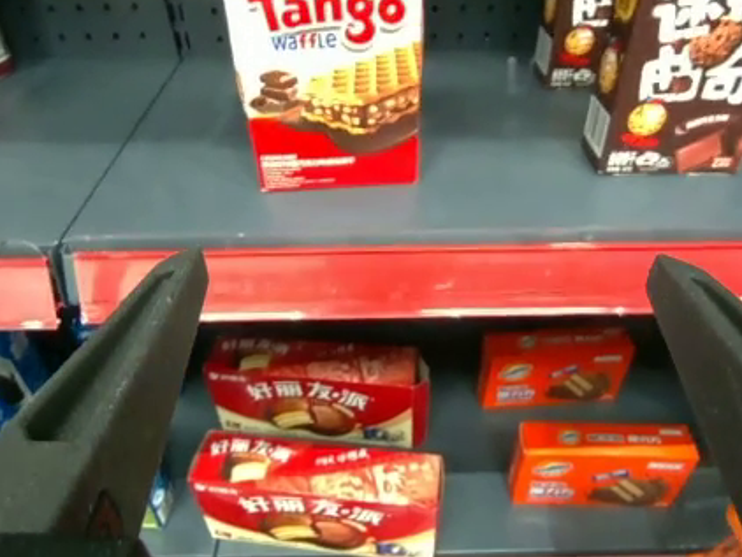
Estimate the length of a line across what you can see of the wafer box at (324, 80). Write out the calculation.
Physical size ≈ 10.4 cm
Opposite edges: (238, 80), (421, 80)
Apparent size = 421 − 238 = 183 px
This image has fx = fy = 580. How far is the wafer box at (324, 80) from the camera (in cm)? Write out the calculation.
Depth = focal length × physical size ÷ apparent size = 580 × 10.4 ÷ 183 = 33.0 cm
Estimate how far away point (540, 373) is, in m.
0.709
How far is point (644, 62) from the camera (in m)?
0.329
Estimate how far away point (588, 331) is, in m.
0.687
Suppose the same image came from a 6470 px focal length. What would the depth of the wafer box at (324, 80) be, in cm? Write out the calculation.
Depth = focal length × physical size ÷ apparent size = 6470 × 10.4 ÷ 183 = 367.7 cm
